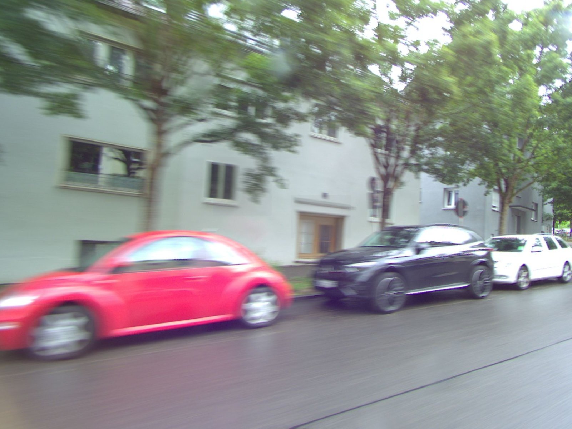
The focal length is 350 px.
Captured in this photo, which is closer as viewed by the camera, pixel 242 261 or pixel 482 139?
pixel 242 261

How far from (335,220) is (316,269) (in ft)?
24.3

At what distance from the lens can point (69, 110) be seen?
28.0 feet

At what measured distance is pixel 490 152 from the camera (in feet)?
36.3

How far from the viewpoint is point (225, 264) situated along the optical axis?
5340 mm

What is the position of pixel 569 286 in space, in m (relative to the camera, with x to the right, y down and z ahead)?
(7.48, 1.82, 8.87)

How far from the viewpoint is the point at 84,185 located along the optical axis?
10097 millimetres

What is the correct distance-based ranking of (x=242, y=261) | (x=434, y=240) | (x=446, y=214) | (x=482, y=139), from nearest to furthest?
(x=242, y=261) → (x=434, y=240) → (x=482, y=139) → (x=446, y=214)

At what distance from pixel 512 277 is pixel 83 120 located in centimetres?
1223

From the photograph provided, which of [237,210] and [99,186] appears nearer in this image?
[99,186]

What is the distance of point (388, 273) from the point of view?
6.44 metres

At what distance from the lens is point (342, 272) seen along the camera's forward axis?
639 cm

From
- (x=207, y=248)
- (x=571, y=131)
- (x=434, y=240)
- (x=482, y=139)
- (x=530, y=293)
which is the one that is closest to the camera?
(x=207, y=248)

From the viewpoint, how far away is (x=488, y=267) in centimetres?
793

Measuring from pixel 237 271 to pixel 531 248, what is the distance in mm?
8525

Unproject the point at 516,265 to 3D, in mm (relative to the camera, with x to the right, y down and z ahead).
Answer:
(6056, 1282, 8900)

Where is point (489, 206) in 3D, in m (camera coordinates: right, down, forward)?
(11.68, -0.42, 19.56)

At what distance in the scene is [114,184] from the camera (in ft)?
34.3

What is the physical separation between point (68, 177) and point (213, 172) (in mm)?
7329

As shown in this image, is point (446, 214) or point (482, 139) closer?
point (482, 139)

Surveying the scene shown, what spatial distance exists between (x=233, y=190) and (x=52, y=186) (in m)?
7.98

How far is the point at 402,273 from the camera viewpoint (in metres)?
6.60

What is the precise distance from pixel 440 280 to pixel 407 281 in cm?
118
